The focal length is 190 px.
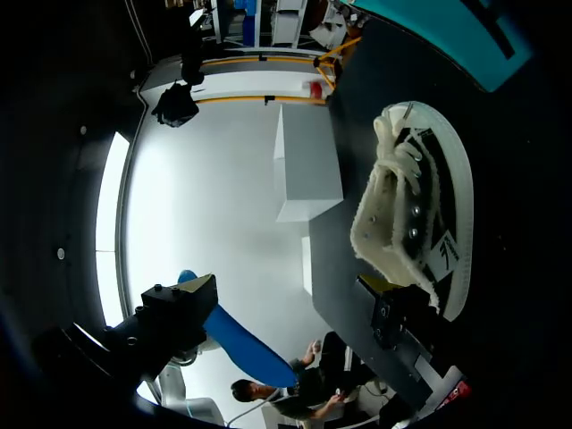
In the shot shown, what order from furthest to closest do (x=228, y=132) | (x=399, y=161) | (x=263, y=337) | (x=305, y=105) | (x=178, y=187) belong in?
(x=228, y=132), (x=178, y=187), (x=263, y=337), (x=305, y=105), (x=399, y=161)

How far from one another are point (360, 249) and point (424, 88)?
22.0cm

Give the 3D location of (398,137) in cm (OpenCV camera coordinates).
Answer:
(11.4, -7.7, 15.9)

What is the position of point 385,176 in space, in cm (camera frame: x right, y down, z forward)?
(9.9, -3.6, 17.0)

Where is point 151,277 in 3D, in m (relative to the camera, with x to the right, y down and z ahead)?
(-1.353, 0.649, 1.445)

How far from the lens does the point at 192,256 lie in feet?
5.035

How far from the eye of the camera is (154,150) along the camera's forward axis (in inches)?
65.36

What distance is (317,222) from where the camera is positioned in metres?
0.672

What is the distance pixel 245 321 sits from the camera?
4.876 feet

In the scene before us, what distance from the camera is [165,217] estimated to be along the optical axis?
1562mm

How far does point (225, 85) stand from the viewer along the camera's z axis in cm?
181.9

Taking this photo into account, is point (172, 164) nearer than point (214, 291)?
No

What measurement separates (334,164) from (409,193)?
35.1 centimetres

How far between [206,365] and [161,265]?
111.7cm

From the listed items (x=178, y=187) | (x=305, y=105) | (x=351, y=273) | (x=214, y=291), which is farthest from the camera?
(x=178, y=187)

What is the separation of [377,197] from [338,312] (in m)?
0.421

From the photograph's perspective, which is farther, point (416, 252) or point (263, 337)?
point (263, 337)

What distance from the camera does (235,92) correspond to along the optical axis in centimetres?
196.9

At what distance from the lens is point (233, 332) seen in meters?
0.196

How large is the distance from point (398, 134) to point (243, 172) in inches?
65.52

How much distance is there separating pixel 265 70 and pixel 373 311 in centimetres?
230.9

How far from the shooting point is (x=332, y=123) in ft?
1.581

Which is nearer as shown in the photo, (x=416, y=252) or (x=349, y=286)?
(x=416, y=252)
